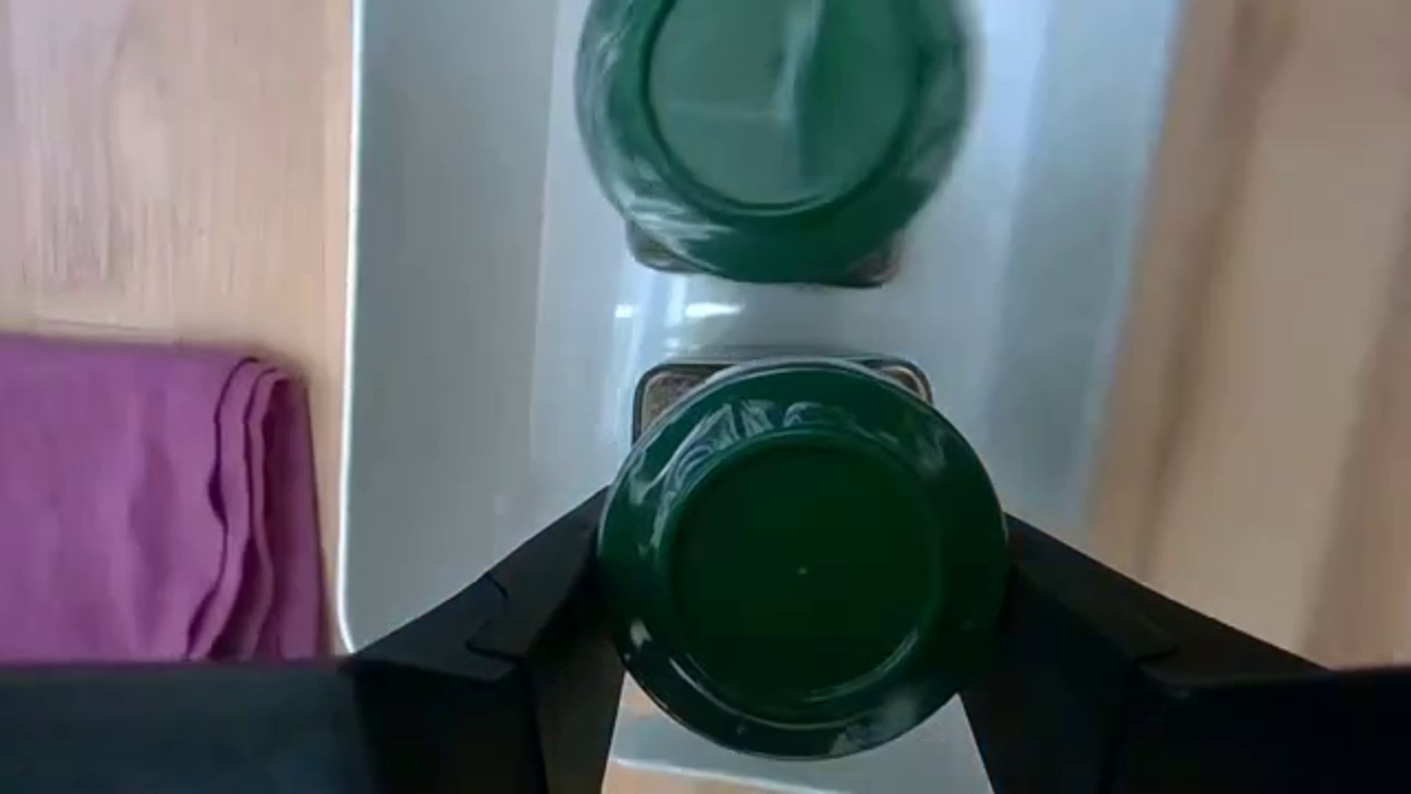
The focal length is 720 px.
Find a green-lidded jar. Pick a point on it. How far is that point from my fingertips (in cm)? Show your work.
Where the fingertips would meet: pixel (778, 529), depth ≈ 11.0 cm
Green-lidded jar: pixel (805, 563), depth ≈ 7.6 cm
Forward = object depth - fingertip depth = 7.6 - 11.0 = -3.4 cm
Right of the fingertips ≈ 0.0 cm
Down from the fingertips ≈ -0.2 cm
Distance = √(forward² + right² + down²) = √((-3.4)² + 0.0² + (-0.2)²) = 3.4 cm
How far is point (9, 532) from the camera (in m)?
0.212
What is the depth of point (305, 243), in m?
0.205
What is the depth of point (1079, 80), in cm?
17.9
